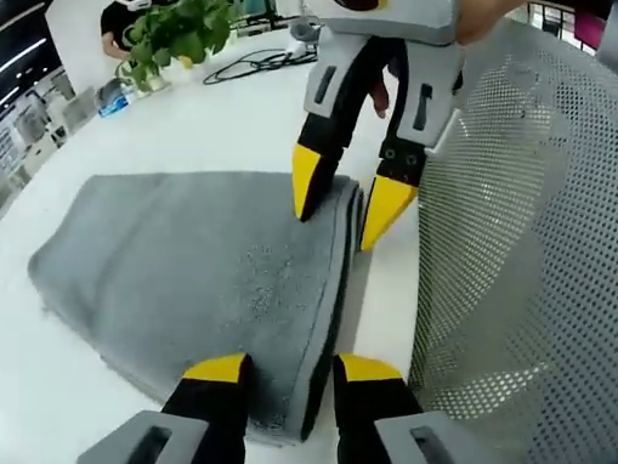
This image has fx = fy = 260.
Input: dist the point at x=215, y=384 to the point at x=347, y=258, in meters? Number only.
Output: 0.104
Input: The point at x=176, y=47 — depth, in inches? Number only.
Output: 18.2
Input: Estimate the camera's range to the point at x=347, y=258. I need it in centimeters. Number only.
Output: 15.4
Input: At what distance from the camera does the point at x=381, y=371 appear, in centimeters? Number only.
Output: 8.8
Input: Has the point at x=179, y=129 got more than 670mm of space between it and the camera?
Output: no
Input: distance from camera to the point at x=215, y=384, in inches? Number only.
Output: 3.1
